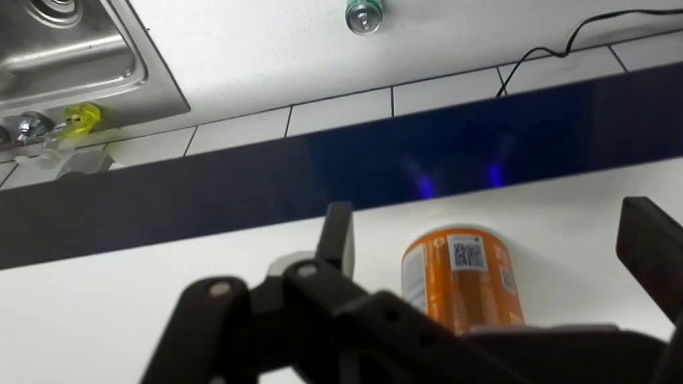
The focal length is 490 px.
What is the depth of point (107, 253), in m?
0.254
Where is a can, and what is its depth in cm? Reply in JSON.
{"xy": [459, 288], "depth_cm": 21.7}
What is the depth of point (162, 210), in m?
0.271
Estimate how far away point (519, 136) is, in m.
0.256
